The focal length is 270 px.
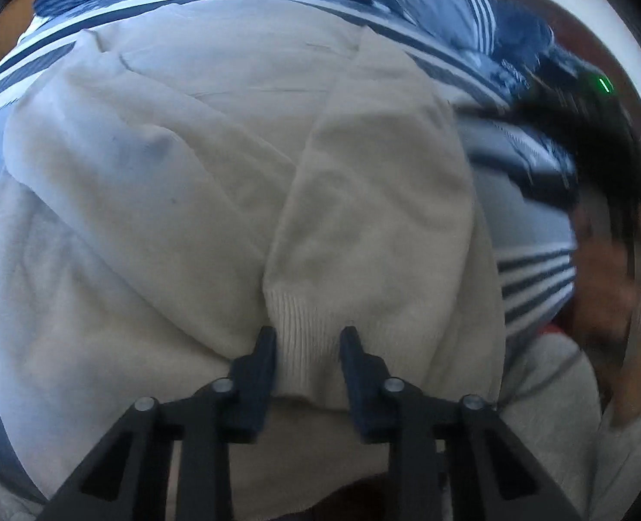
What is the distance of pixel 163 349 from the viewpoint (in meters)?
0.10

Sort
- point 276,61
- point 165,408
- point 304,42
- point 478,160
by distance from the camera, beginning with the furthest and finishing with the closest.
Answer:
point 478,160
point 304,42
point 276,61
point 165,408

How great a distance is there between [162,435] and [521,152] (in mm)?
630

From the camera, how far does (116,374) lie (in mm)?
85

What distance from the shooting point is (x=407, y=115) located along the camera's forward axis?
0.17 metres

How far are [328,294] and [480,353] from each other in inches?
4.64

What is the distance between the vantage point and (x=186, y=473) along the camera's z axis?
1.56 inches

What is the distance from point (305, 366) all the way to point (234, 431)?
49 mm

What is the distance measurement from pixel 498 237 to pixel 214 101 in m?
0.30

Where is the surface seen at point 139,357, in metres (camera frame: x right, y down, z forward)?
(-0.080, 0.043, 0.092)

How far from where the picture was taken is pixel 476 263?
0.566 feet

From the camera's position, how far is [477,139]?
0.31m

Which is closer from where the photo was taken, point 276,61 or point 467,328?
point 467,328

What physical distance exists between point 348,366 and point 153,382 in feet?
0.28

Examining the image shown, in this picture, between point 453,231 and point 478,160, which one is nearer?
point 453,231

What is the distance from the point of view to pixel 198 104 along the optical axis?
15.4 centimetres

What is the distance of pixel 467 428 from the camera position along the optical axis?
5.5 cm

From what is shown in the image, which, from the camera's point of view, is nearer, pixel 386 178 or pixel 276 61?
pixel 386 178

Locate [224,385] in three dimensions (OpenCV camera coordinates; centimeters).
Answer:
(-2.9, 3.9, 7.2)

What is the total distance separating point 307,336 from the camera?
11.1 centimetres

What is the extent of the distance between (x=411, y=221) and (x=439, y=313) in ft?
0.19

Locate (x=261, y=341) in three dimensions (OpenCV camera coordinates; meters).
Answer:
(-0.023, 0.031, 0.097)

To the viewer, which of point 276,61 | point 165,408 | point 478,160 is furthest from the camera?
point 478,160
